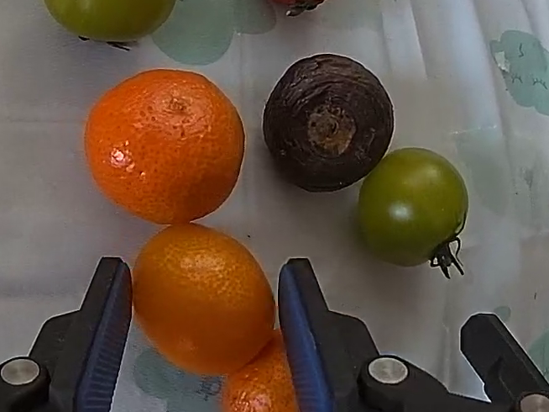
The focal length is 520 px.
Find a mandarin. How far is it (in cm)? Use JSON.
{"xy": [204, 303], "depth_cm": 11.5}
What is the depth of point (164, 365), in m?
0.138
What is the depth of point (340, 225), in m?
0.166
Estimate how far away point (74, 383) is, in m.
0.074
